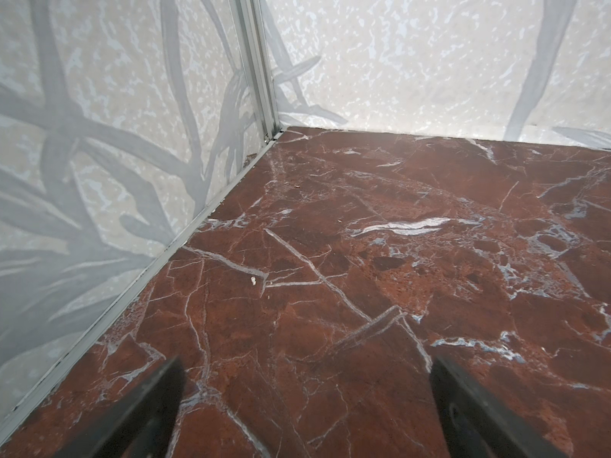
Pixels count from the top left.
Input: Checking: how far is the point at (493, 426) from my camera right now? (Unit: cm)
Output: 6.4
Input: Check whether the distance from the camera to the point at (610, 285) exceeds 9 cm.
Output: yes
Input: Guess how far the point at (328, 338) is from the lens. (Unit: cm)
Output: 18.9
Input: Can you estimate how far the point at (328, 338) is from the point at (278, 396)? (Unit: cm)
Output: 4.8
